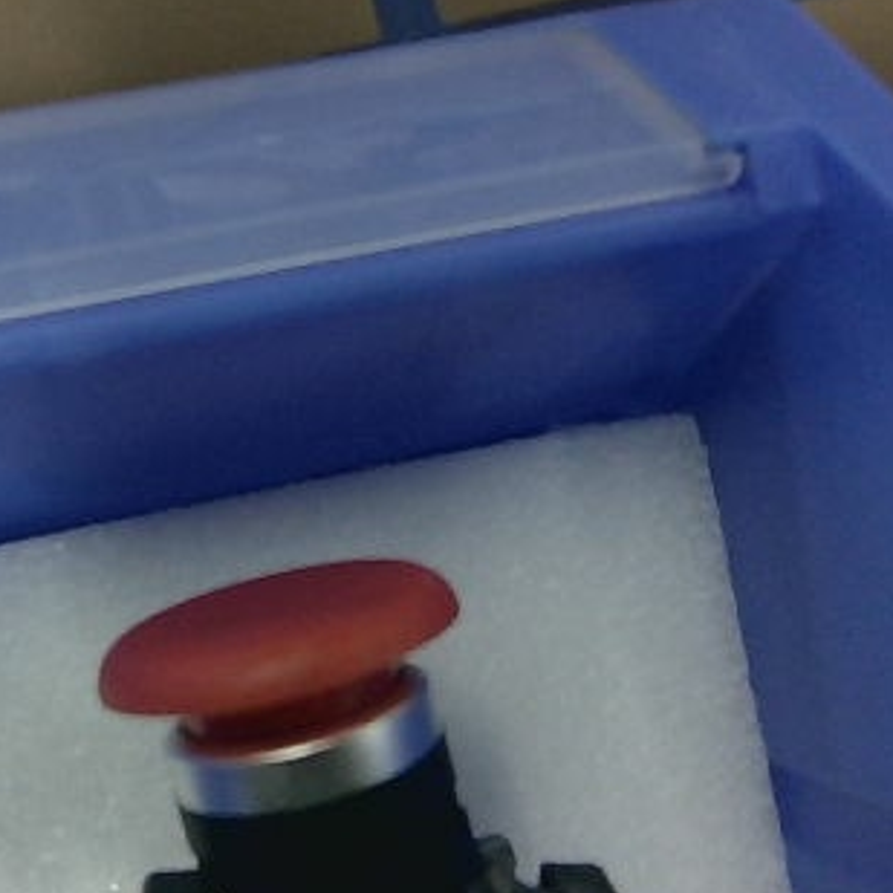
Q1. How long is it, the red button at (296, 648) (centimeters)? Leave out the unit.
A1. 3.7

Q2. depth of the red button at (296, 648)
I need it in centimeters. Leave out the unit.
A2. 13.7

